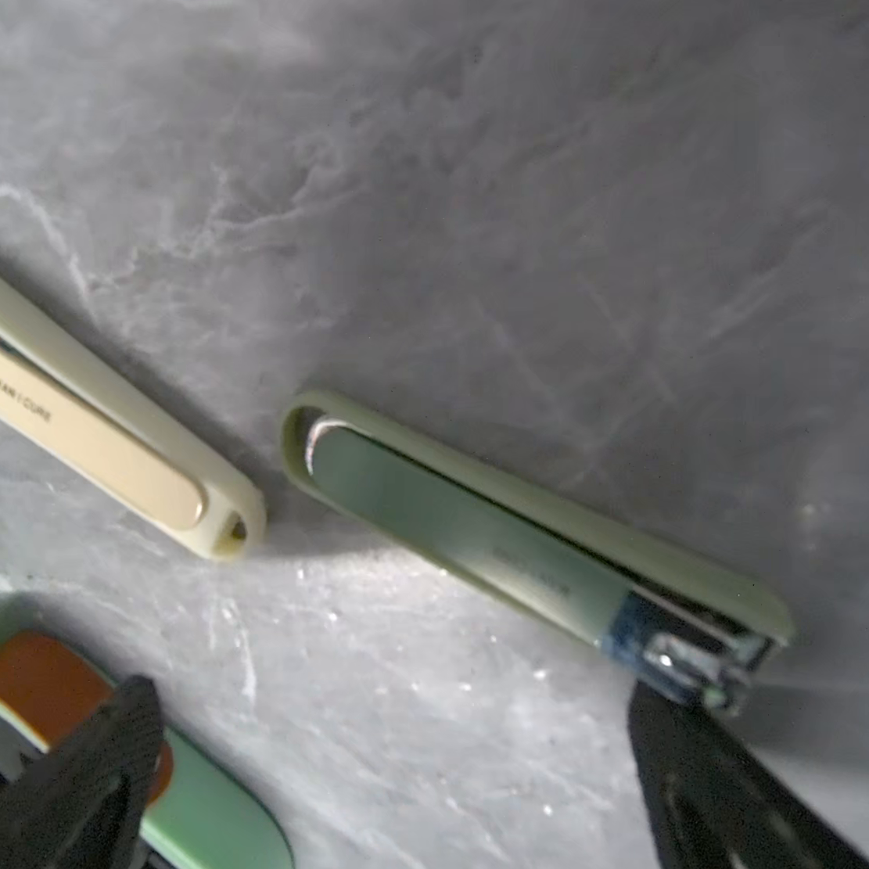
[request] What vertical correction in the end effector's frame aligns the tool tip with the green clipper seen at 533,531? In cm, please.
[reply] It's 3.0 cm up.
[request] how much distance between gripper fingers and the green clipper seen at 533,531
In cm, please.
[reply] I estimate 4.2 cm.
